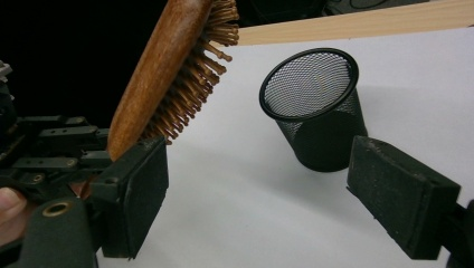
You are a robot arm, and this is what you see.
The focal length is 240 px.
Q1. Sanity check: how long is the cup really?
A: 52cm
B: 26cm
C: 13cm
A1. C

Q2. Looking at the cup, how wide is it?
A: 4cm
B: 8cm
C: 2cm
D: 1cm
A2. B

Q3. Taking depth into account, what's the distance between the cup at pixel (309, 96) and the wooden hairbrush at pixel (174, 76)?
A: 4cm
B: 38cm
C: 18cm
D: 8cm
A3. C

Q4. please estimate depth for the wooden hairbrush
A: 15cm
B: 29cm
A4. A

